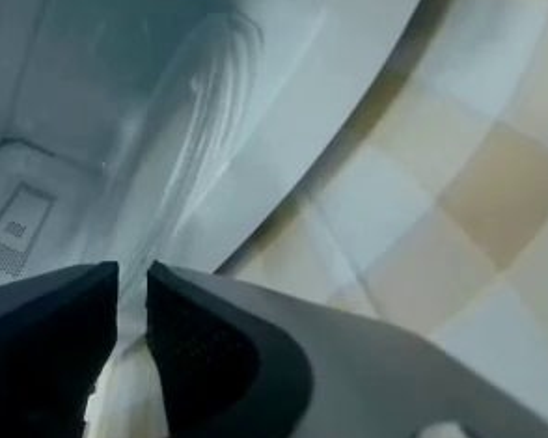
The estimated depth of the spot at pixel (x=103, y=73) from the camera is 0.256 m.
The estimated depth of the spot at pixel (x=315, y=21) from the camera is 0.080 m.
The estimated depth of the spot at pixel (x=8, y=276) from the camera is 0.195 m.
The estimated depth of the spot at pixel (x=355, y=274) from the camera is 0.116 m.
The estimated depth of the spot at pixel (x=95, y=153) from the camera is 0.324 m.
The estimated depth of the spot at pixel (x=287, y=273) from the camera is 0.140 m.
